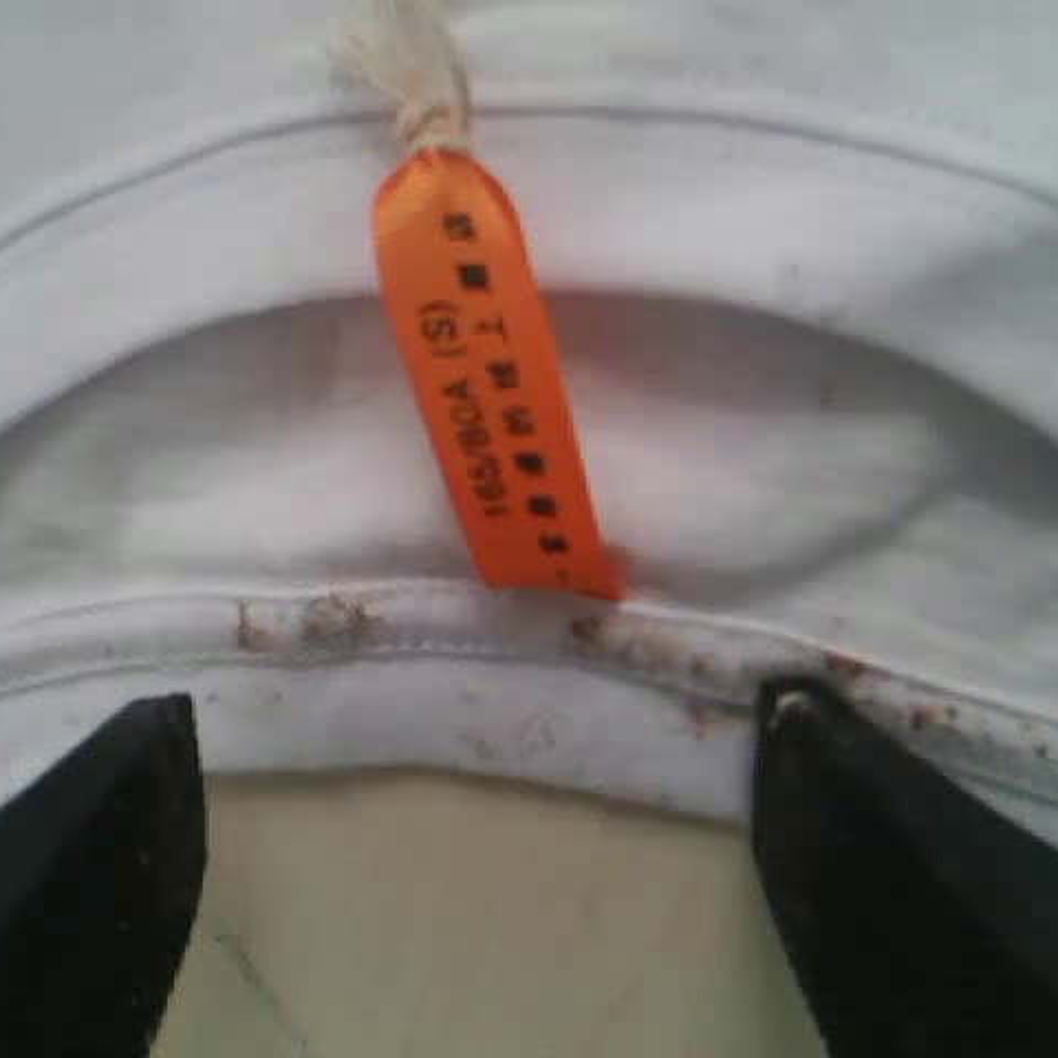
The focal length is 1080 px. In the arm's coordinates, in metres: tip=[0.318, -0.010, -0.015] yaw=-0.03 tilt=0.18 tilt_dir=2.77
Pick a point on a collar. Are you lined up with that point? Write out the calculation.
Collar: pixel (422, 664)
Where the gripper would land: (488, 736)
Error right in the image ≈ -0.008 m
Error up in the image ≈ 0.009 m
Image right, in the arm's axes = (cos(yaw), sin(yaw)) = (cos(-0.03), sin(-0.03)) = (1.000, -0.030)
Image up, in the arm's axes = (-sin(yaw), cos(yaw)) = (0.030, 1.000)
Move = error right · image right + error up · image up = -0.008 · (1.000, -0.030) + 0.009 · (0.030, 1.000) = (-0.008, 0.009) m
Goal = tip + move = (0.318, -0.010) + (-0.008, 0.009) = (0.310, -0.001) m
Distance to move = √((-0.008)² + 0.009²) = 0.012 m
Lined up (within 0.02 m)? 0.012 < 0.02, so yes
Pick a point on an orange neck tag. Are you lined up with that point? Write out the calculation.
Orange neck tag: pixel (490, 375)
Where the gripper would land: (488, 736)
Error right in the image ≈ 0.001 m
Error up in the image ≈ 0.045 m
Image right, in the arm's axes = (cos(yaw), sin(yaw)) = (cos(-0.03), sin(-0.03)) = (1.000, -0.030)
Image up, in the arm's axes = (-sin(yaw), cos(yaw)) = (0.030, 1.000)
Move = error right · image right + error up · image up = 0.001 · (1.000, -0.030) + 0.045 · (0.030, 1.000) = (0.002, 0.045) m
Goal = tip + move = (0.318, -0.010) + (0.002, 0.045) = (0.320, 0.035) m
Distance to move = √(0.002² + 0.045²) = 0.045 m
Lined up (within 0.02 m)? 0.045 ≥ 0.02, so no
